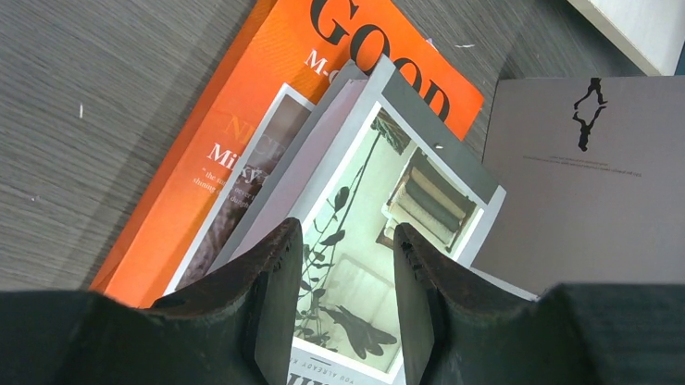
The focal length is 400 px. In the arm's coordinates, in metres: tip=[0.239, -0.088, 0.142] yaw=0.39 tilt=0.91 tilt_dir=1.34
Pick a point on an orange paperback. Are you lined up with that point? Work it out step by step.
Orange paperback: at (324, 21)
Where the gripper would land, going straight down: (244, 187)
Error right in the image ≈ 0.050 m
Error up in the image ≈ 0.094 m
Image right, in the arm's axes = (cos(yaw), sin(yaw)) = (cos(0.39), sin(0.39)) = (0.925, 0.380)
Image up, in the arm's axes = (-sin(yaw), cos(yaw)) = (-0.380, 0.925)
Move = error right · image right + error up · image up = 0.050 · (0.925, 0.380) + 0.094 · (-0.380, 0.925) = (0.011, 0.106) m
Goal = tip + move = (0.239, -0.088) + (0.011, 0.106) = (0.250, 0.018) m
Length of the move = √(0.011² + 0.106²) = 0.107 m
Lined up (within 0.02 m)? 0.107 ≥ 0.02, so no
